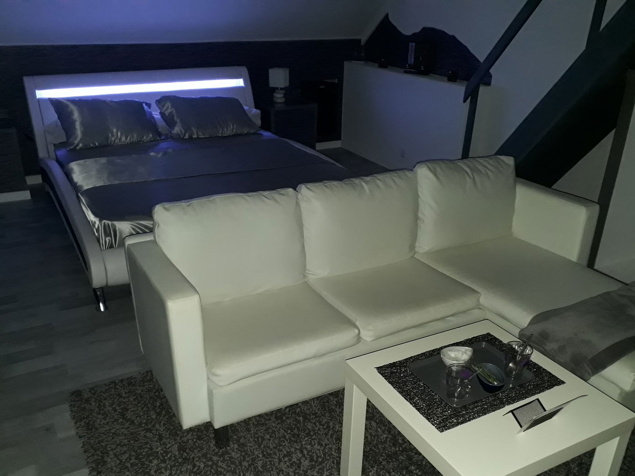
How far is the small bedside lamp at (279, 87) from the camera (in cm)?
534.9
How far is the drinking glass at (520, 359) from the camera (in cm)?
161.9
